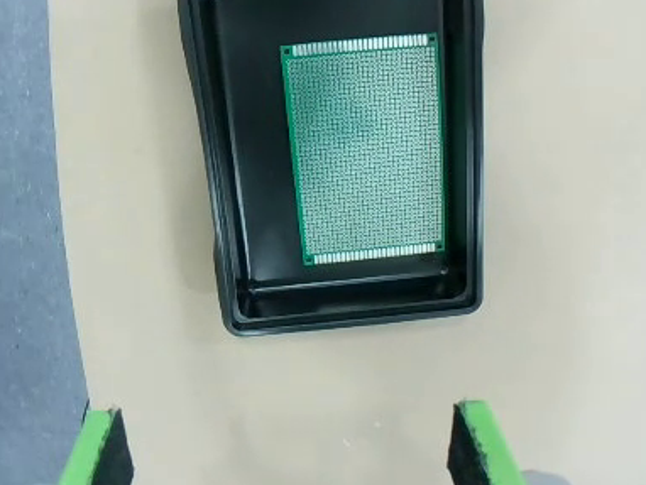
### Estimate the distance that separates point (21, 479) and the flat BCB seen at (366, 154).
1606 millimeters

### Distance, point (107, 376) to point (235, 80)?
198 millimeters

### camera to point (85, 171) distance pls
309 millimeters

### Give me the depth of the flat BCB seen at (366, 154).
315 millimeters

### What distance separates point (85, 171) from point (462, 381)?
260 millimeters

### From where this photo was taken, how far away is point (107, 376)?
357 millimeters

